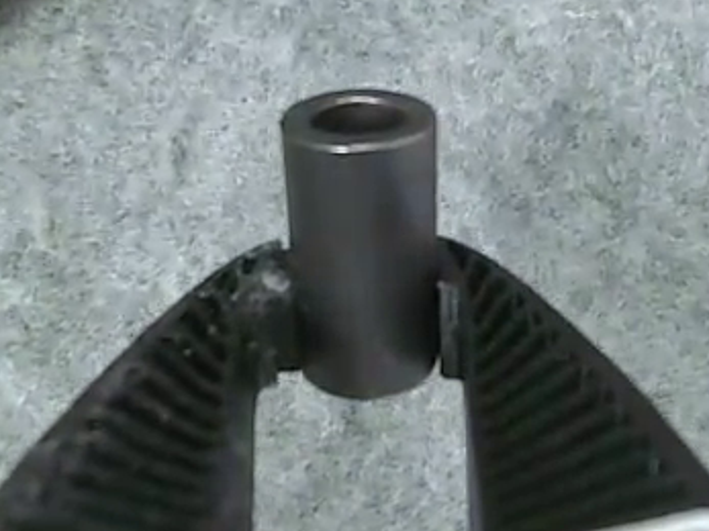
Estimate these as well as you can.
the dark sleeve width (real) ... 19 mm
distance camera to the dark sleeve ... 111 mm
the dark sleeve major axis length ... 40 mm
